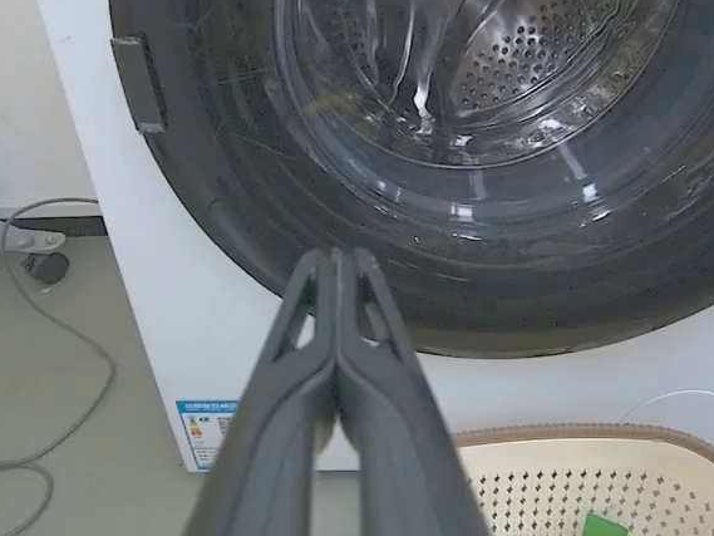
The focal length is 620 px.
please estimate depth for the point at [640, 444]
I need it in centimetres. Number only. 53.2
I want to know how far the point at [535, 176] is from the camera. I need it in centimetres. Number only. 48.5
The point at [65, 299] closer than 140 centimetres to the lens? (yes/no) Yes
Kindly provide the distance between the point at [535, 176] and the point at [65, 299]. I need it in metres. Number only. 0.815
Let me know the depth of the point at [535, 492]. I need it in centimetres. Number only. 56.5
